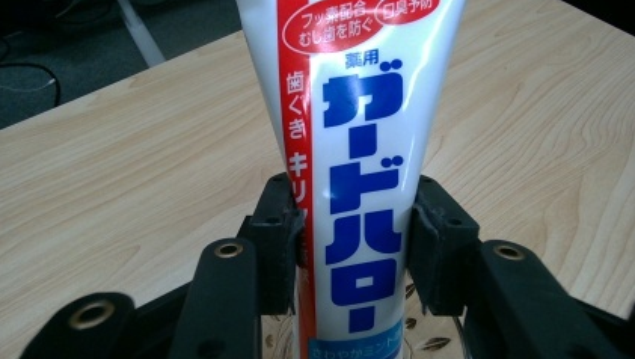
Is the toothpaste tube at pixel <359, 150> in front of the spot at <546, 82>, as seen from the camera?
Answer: yes
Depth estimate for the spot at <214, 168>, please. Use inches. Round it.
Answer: approximately 10 inches
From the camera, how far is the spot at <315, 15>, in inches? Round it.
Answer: approximately 3 inches
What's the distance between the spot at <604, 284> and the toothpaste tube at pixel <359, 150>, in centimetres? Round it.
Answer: approximately 24 centimetres
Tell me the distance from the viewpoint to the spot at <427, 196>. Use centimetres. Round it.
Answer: approximately 9 centimetres
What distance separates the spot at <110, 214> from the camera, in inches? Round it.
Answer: approximately 10 inches
